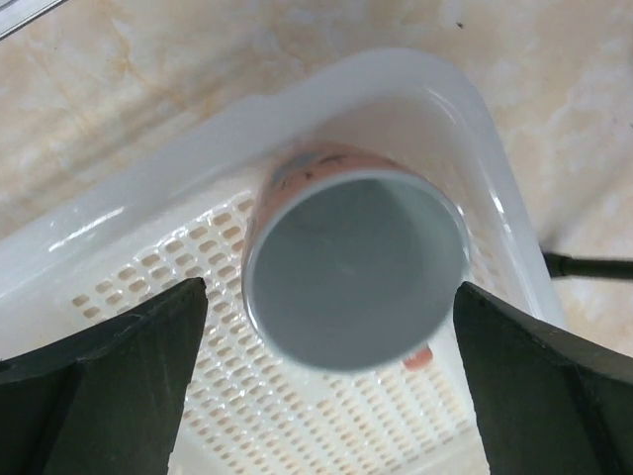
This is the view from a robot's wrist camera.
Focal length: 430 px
between pixel <381, 385> and pixel <126, 305> which is further from camera
Answer: Pixel <381, 385>
How far is pixel <381, 385> away from pixel <52, 179>?
Answer: 9.6 inches
Tell me the distance from the camera to pixel <220, 86>.
Answer: 8.7 inches
Depth of pixel <257, 248> from the viewer?
Answer: 5.4 inches
How much distance separates the camera from pixel <52, 179>?
Answer: 8.9 inches
I want to know how far pixel <417, 274> is from the camera.
Answer: 6.5 inches
How far is pixel <220, 86> away from pixel <135, 119>?
Answer: 1.8 inches
